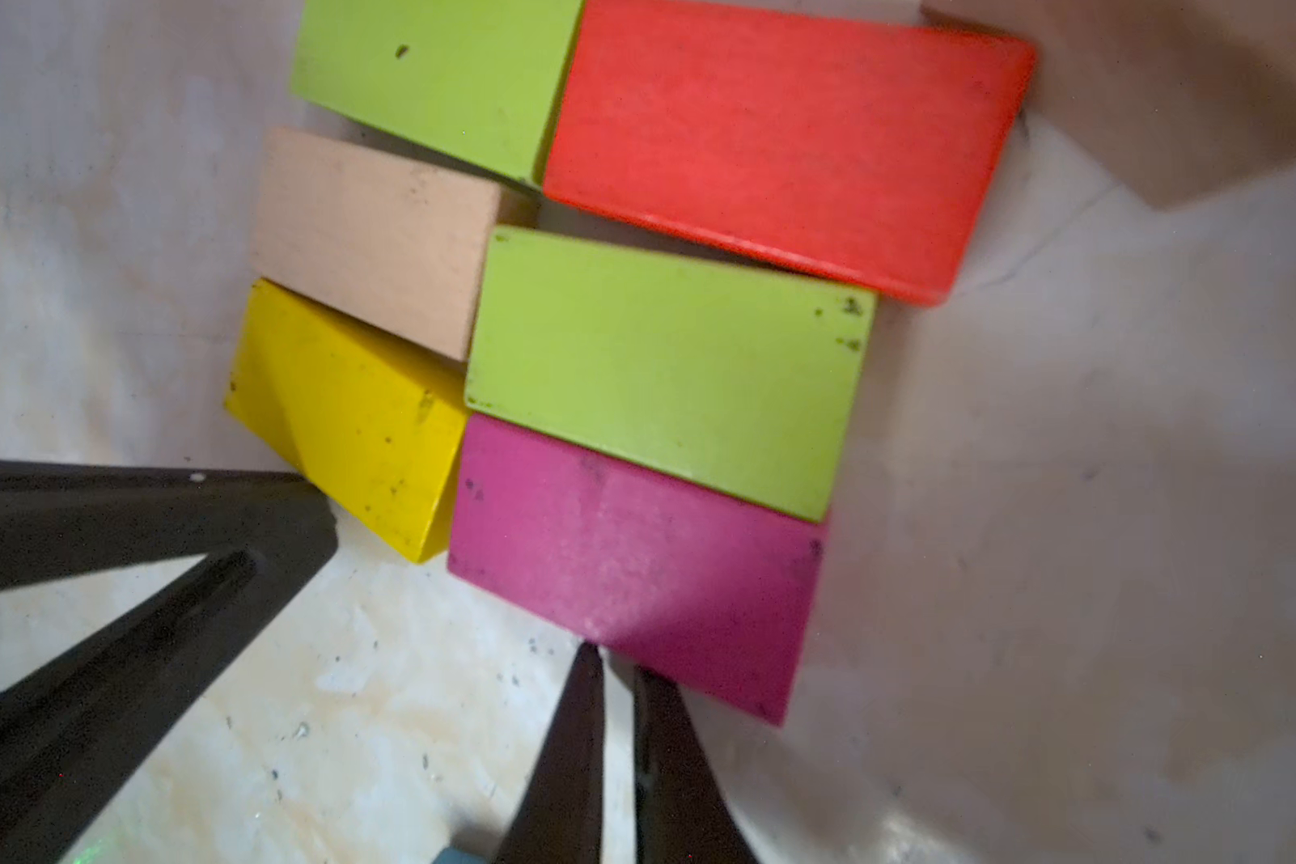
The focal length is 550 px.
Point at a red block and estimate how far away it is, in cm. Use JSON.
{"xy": [798, 141], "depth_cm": 7.2}
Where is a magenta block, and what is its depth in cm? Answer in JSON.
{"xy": [674, 572], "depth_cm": 8.2}
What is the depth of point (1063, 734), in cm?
7.6
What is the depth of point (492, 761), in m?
0.115
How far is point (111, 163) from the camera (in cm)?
15.9
